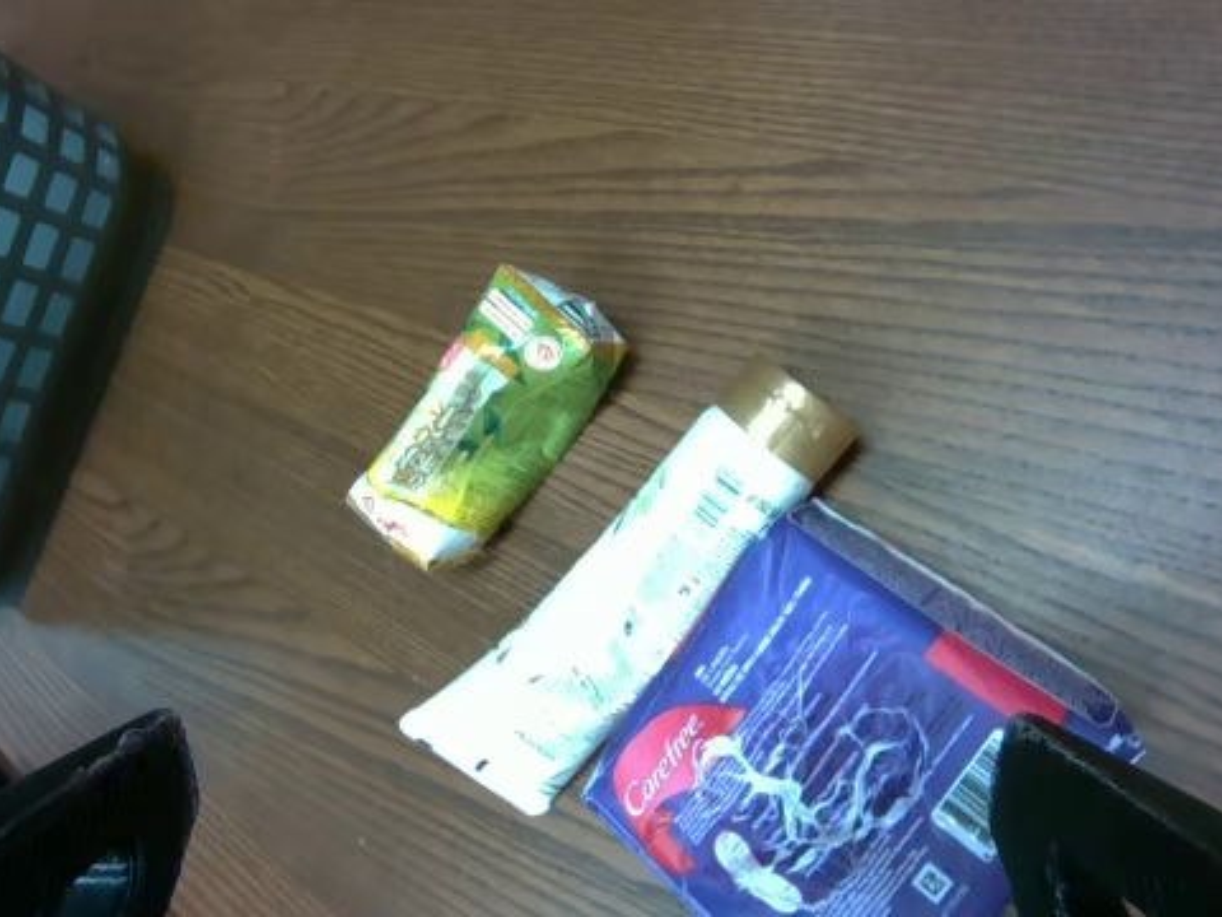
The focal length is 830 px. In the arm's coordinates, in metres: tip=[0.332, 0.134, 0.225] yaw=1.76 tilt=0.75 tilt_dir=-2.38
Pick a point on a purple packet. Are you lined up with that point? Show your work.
Purple packet: at (790, 780)
Going straight down, the gripper lands at: (851, 668)
Gap right in the picture ≈ -0.020 m
Gap up in the picture ≈ -0.034 m
Picture right, in the arm's axes = (cos(yaw), sin(yaw)) = (cos(1.76), sin(1.76)) = (-0.188, 0.982)
Picture up, in the arm's axes = (-sin(yaw), cos(yaw)) = (-0.982, -0.188)
Move = gap right × picture right + gap up × picture up = -0.020 × (-0.188, 0.982) + (-0.034) × (-0.982, -0.188) = (0.037, -0.013) m
Target = tip + move = (0.332, 0.134) + (0.037, -0.013) = (0.369, 0.121) m
Length of the move = √(0.037² + (-0.013)²) = 0.039 m
Lined up (within 0.02 m)? 0.039 ≥ 0.02, so no
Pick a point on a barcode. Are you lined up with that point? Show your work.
Barcode: at (966, 803)
Going straight down, the gripper lands at: (851, 668)
Gap right in the picture ≈ 0.030 m
Gap up in the picture ≈ -0.035 m
Picture right, in the arm's axes = (cos(yaw), sin(yaw)) = (cos(1.76), sin(1.76)) = (-0.188, 0.982)
Picture up, in the arm's axes = (-sin(yaw), cos(yaw)) = (-0.982, -0.188)
Move = gap right × picture right + gap up × picture up = 0.030 × (-0.188, 0.982) + (-0.035) × (-0.982, -0.188) = (0.029, 0.036) m
Target = tip + move = (0.332, 0.134) + (0.029, 0.036) = (0.361, 0.170) m
Length of the move = √(0.029² + 0.036²) = 0.046 m
Lined up (within 0.02 m)? 0.046 ≥ 0.02, so no
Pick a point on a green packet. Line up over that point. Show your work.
Green packet: at (479, 444)
Going straight down, the gripper lands at: (851, 668)
Gap right in the picture ≈ -0.155 m
Gap up in the picture ≈ 0.087 m
Picture right, in the arm's axes = (cos(yaw), sin(yaw)) = (cos(1.76), sin(1.76)) = (-0.188, 0.982)
Picture up, in the arm's axes = (-sin(yaw), cos(yaw)) = (-0.982, -0.188)
Move = gap right × picture right + gap up × picture up = -0.155 × (-0.188, 0.982) + 0.087 × (-0.982, -0.188) = (-0.056, -0.169) m
Target = tip + move = (0.332, 0.134) + (-0.056, -0.169) = (0.276, -0.035) m
Length of the move = √((-0.056)² + (-0.169)²) = 0.178 m
Lined up before the move (within 0.02 m)? 0.178 ≥ 0.02, so no
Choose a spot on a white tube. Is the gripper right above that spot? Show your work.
White tube: at (520, 717)
Going straight down, the gripper lands at: (851, 668)
Gap right in the picture ≈ -0.129 m
Gap up in the picture ≈ -0.023 m
Picture right, in the arm's axes = (cos(yaw), sin(yaw)) = (cos(1.76), sin(1.76)) = (-0.188, 0.982)
Picture up, in the arm's axes = (-sin(yaw), cos(yaw)) = (-0.982, -0.188)
Move = gap right × picture right + gap up × picture up = -0.129 × (-0.188, 0.982) + (-0.023) × (-0.982, -0.188) = (0.047, -0.122) m
Target = tip + move = (0.332, 0.134) + (0.047, -0.122) = (0.379, 0.012) m
Length of the move = √(0.047² + (-0.122)²) = 0.131 m
Lined up (within 0.02 m)? 0.131 ≥ 0.02, so no
